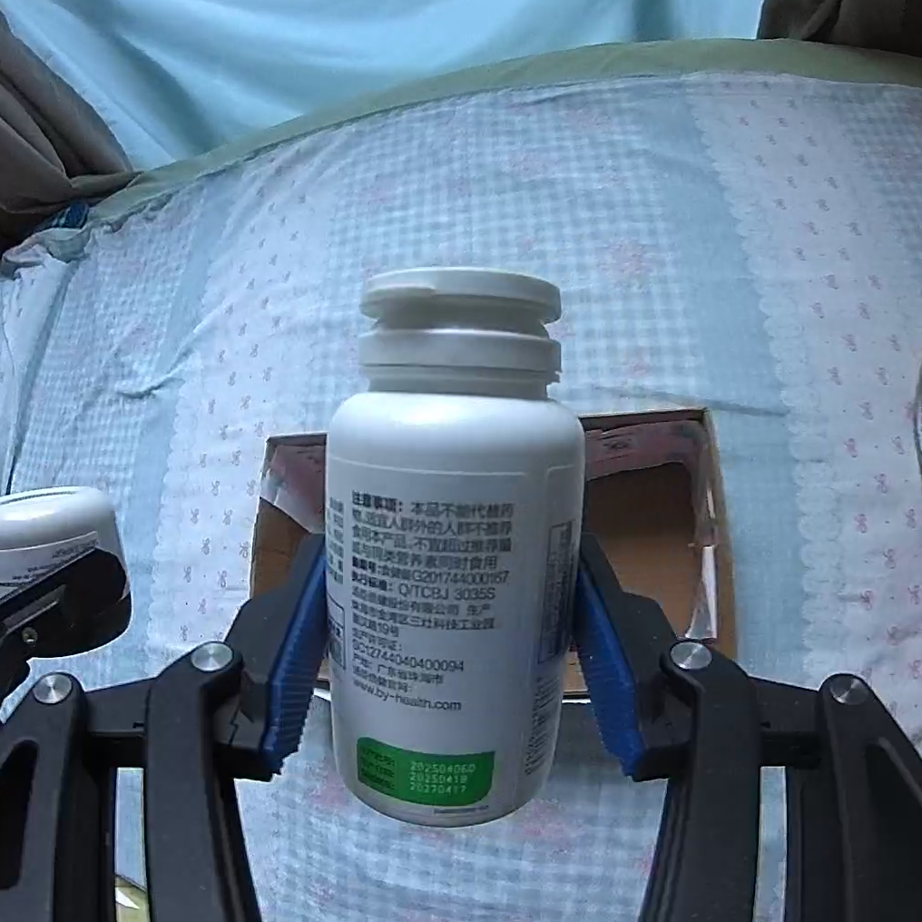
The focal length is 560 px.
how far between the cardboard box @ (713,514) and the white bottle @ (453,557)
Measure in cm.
26.4 centimetres
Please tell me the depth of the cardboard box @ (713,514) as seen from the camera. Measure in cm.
29.1 centimetres
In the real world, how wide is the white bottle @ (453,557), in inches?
1.7 inches
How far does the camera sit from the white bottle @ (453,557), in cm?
8.0 centimetres
